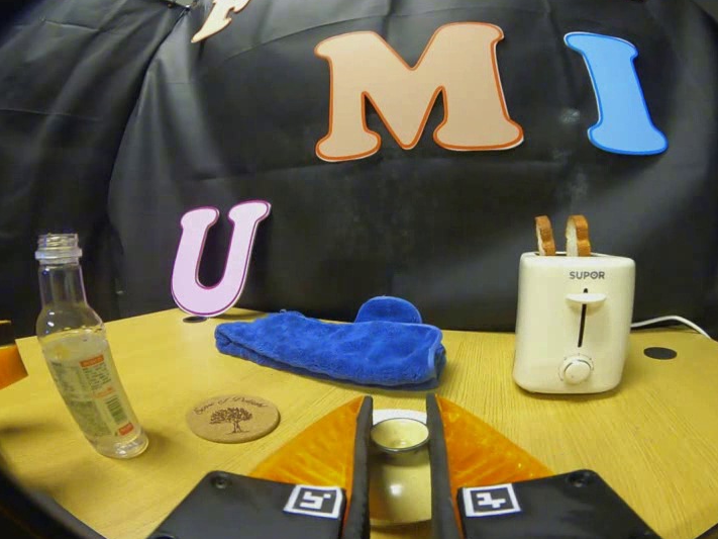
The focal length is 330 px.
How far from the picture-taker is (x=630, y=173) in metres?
0.39

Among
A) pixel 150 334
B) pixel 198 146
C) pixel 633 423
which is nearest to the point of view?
pixel 633 423

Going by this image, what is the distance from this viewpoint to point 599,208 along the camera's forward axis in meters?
0.43

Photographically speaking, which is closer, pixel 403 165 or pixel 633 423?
pixel 633 423

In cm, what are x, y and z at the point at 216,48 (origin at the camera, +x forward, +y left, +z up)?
(70.3, 46.9, 74.4)

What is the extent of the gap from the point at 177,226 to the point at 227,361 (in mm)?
538

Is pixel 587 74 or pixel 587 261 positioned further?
pixel 587 74

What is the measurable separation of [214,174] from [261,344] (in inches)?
20.76

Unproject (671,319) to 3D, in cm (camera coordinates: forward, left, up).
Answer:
(37.8, -55.1, -11.0)

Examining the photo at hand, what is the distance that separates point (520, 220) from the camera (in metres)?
0.51

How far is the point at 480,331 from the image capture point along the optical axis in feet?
1.92

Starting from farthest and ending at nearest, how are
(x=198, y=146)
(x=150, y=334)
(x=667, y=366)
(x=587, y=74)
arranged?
(x=198, y=146)
(x=150, y=334)
(x=587, y=74)
(x=667, y=366)

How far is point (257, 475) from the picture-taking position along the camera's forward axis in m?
0.07

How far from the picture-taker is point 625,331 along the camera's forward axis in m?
0.24

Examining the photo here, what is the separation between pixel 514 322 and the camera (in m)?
0.55

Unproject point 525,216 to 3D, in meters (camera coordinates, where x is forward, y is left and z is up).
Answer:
(0.502, -0.285, 0.103)

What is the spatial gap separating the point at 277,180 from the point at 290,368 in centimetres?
44.3

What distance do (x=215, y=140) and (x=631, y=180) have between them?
913 millimetres

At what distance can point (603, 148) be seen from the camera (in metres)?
0.41

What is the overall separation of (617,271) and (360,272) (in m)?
0.47

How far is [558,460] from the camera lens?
179mm

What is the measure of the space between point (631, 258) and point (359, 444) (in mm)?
560

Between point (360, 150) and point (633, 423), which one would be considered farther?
point (360, 150)
